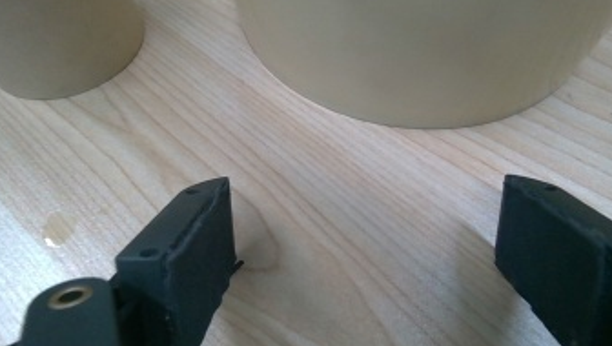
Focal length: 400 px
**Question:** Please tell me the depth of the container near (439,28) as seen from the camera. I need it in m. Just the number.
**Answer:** 0.088

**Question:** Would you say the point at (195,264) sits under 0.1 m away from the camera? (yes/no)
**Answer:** yes

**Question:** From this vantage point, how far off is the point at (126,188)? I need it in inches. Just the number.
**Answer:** 4.7

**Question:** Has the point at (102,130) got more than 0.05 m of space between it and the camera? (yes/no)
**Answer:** yes

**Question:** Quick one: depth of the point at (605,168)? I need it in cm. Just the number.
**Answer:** 11.3

